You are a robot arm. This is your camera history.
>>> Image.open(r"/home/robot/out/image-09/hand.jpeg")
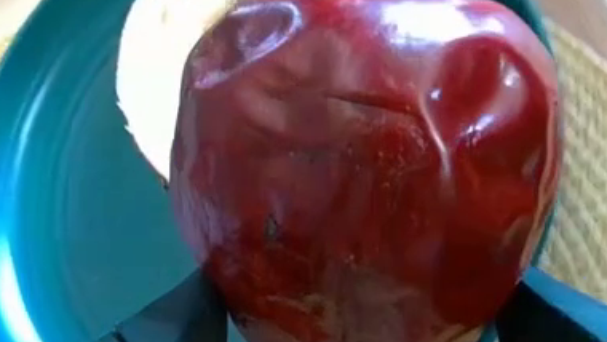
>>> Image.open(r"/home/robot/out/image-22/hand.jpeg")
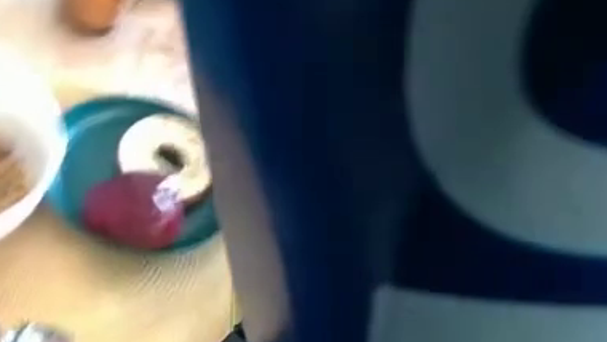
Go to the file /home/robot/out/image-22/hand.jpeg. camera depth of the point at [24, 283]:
17.1 inches.
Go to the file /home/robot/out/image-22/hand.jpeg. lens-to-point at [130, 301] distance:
18.3 inches.
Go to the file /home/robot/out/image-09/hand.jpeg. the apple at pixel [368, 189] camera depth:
2.7 inches.
